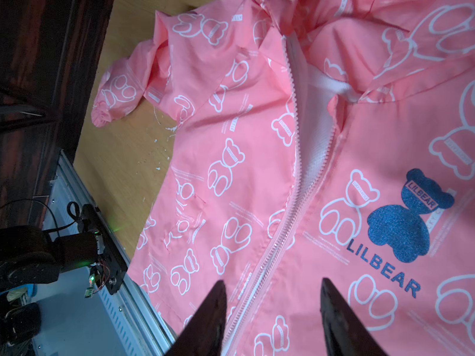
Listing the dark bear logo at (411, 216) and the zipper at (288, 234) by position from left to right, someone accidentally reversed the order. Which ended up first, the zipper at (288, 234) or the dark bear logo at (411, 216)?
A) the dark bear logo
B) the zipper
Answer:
A)
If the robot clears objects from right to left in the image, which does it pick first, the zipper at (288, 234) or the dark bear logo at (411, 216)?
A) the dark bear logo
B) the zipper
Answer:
A)
